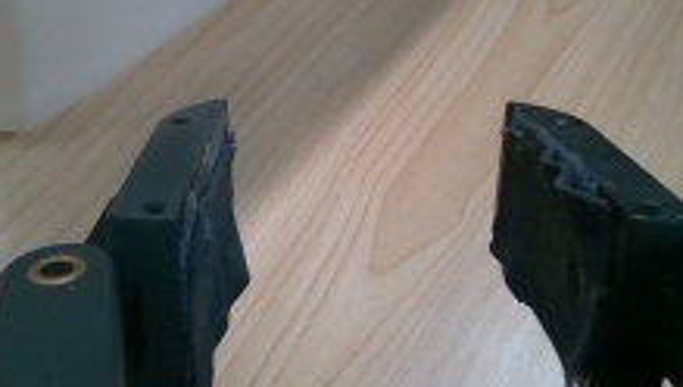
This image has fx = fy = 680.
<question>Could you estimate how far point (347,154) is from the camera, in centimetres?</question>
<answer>20 cm</answer>
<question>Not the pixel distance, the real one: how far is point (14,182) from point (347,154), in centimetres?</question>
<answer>9 cm</answer>
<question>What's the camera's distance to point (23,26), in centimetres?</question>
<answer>12 cm</answer>
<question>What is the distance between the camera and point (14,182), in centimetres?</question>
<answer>16 cm</answer>
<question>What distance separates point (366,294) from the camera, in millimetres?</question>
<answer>185 mm</answer>
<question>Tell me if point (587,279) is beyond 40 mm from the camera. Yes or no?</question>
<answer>yes</answer>
